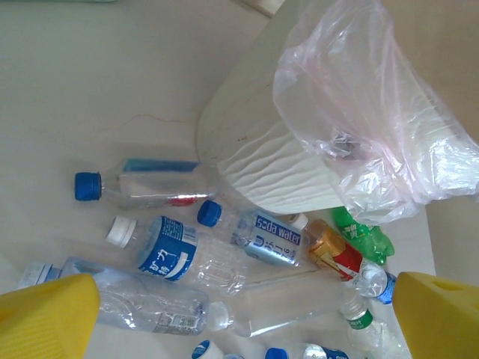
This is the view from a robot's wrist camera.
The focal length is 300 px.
**If a crop box centered on the blue-labelled bottle at (268, 239) were slid until it was centered on the white-capped bottle at (137, 301), would it slide right or left?**
left

**If the image were flipped so that up becomes down, which side of the blue-capped bottle at (138, 182) would the blue-labelled bottle at (268, 239) be on, left or right?**
right

**The white-capped bottle at (137, 301) should sit in the middle of the final image. Adding canvas is not allowed, only trimming: which side, left or right?**
right

